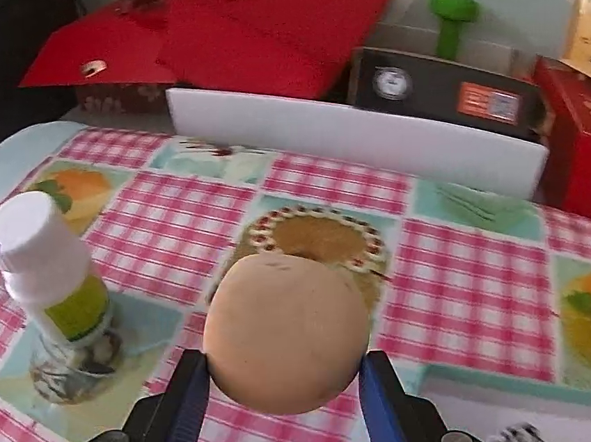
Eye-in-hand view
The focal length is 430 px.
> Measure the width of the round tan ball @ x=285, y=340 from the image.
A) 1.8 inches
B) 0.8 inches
A
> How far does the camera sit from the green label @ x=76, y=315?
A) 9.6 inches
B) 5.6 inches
A
